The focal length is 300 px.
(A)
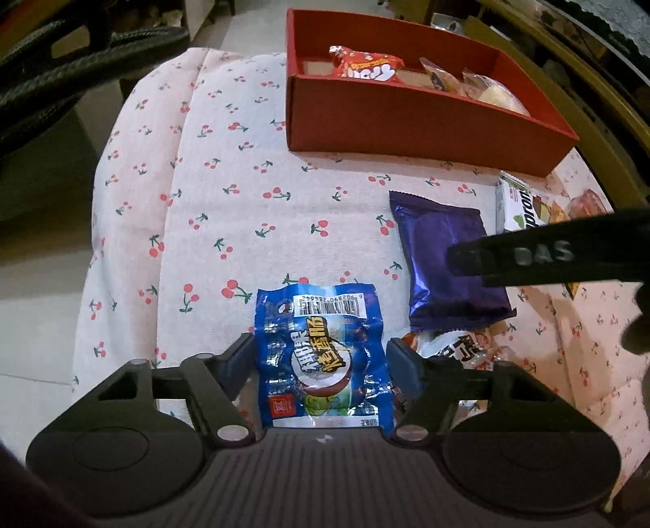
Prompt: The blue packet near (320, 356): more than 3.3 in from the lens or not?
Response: Yep

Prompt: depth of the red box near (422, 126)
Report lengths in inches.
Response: Around 8.3 in

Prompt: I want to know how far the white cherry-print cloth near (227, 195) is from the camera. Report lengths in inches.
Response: Around 8.0 in

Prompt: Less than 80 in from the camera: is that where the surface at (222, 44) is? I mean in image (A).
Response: Yep

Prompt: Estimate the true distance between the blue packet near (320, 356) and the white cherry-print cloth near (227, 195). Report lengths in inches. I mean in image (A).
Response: Around 5.2 in

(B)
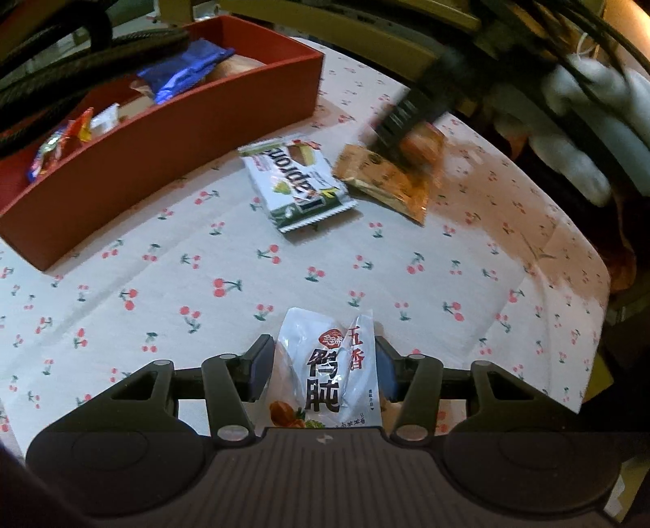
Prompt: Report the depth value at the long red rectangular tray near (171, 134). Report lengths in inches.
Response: Around 7.0 in

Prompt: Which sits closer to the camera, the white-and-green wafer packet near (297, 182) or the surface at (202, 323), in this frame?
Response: The surface at (202, 323)

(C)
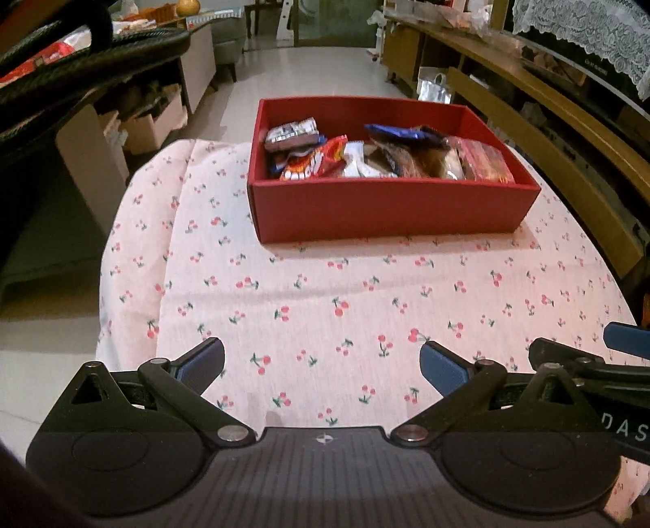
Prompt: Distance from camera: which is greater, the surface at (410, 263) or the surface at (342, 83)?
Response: The surface at (342, 83)

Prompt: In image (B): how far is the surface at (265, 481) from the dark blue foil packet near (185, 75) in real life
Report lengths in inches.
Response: Around 10.7 in

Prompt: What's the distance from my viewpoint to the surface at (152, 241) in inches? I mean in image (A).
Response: Around 7.1 in

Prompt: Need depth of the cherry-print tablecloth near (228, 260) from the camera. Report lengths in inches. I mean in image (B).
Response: Around 7.4 in

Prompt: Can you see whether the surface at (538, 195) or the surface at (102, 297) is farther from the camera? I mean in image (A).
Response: The surface at (538, 195)

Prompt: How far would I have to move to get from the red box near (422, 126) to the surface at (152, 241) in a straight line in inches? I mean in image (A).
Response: Around 8.4 in

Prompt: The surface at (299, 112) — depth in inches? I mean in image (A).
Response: Around 7.6 in

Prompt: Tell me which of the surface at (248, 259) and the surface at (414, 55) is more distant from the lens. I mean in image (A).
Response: The surface at (414, 55)

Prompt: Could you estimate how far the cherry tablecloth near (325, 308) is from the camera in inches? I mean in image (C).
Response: Around 9.5 in

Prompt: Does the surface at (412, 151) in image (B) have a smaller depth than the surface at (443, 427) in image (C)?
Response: Nope

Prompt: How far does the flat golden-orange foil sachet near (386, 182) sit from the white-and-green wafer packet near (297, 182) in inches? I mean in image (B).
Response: Around 2.7 in

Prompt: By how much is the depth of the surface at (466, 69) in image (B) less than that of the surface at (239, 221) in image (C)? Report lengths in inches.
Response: 6.7 in

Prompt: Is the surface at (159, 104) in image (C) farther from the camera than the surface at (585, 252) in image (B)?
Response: Yep

